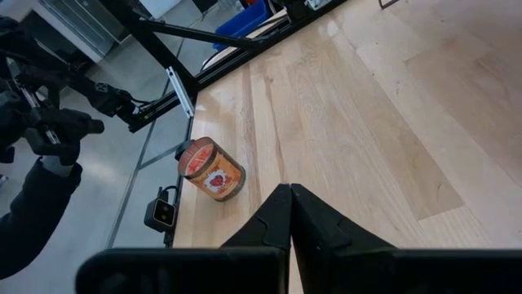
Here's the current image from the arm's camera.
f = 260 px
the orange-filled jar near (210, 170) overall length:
11.4 cm.
